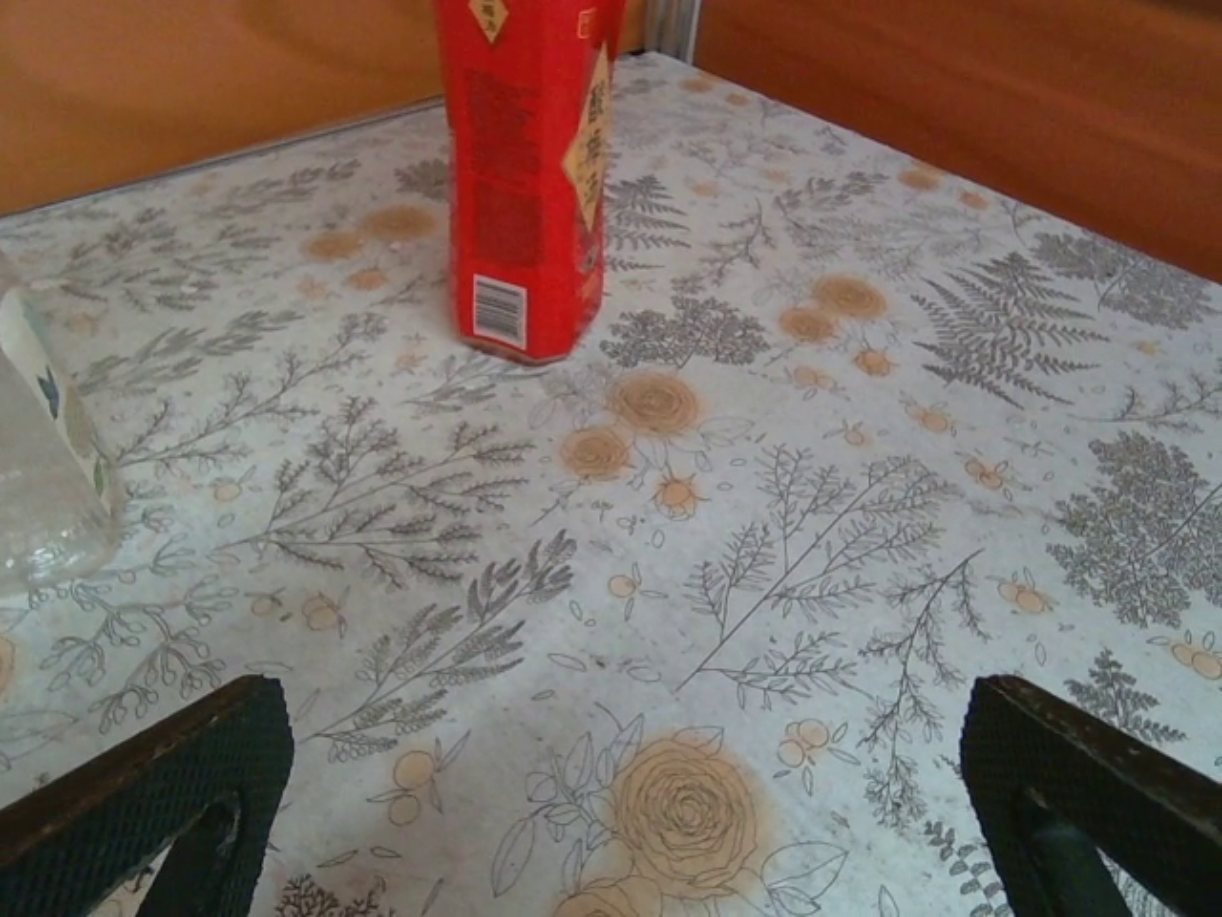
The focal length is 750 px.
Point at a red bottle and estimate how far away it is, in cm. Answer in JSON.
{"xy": [524, 62], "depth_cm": 24.7}
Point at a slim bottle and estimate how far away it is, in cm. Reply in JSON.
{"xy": [58, 478], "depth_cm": 22.4}
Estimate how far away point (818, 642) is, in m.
0.250
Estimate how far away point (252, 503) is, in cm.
27.0
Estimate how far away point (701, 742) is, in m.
0.223
